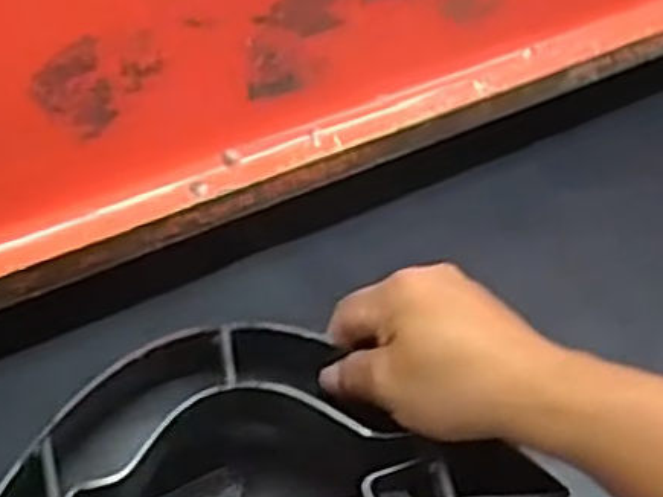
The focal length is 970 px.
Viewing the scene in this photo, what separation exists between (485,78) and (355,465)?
0.897 ft

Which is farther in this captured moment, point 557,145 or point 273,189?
point 557,145

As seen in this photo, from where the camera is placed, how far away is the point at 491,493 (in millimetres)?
425

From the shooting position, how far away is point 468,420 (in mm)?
405

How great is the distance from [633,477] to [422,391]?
3.55 inches

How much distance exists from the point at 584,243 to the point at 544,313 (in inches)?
2.57

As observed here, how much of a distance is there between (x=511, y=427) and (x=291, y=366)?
0.445 ft

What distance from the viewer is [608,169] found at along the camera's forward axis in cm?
70.3

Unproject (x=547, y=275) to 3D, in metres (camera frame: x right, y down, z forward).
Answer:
(0.143, 0.018, 0.644)

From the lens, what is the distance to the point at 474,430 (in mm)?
407

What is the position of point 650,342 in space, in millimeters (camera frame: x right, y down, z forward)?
(197, 58, 603)

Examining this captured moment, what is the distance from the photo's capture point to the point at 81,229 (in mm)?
509

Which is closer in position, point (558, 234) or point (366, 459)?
point (366, 459)

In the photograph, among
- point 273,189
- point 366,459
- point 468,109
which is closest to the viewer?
point 366,459

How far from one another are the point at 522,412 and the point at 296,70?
0.25 metres

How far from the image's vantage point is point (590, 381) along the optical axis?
0.39 meters

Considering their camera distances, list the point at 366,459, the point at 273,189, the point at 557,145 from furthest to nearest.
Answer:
the point at 557,145
the point at 273,189
the point at 366,459

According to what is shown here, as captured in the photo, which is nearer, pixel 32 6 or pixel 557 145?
pixel 32 6

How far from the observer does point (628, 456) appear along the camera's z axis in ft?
1.23

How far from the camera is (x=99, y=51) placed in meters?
0.47

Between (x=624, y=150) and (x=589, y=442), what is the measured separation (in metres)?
0.39

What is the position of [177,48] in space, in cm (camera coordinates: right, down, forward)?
(-7.7, -10.0, 48.9)

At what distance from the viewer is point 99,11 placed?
45.2 centimetres
